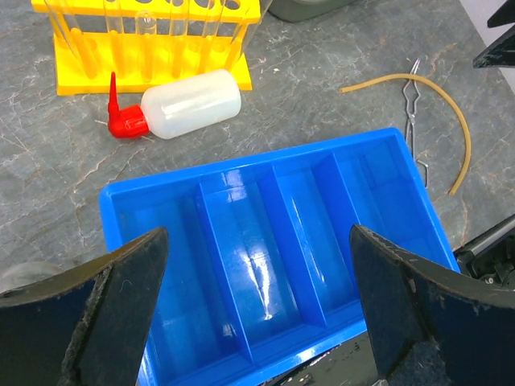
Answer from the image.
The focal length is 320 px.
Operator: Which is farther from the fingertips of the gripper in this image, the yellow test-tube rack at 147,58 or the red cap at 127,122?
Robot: The yellow test-tube rack
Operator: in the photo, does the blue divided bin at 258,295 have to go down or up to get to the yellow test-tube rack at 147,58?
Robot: Up
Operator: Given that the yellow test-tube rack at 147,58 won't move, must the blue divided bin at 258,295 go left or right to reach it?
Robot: Left
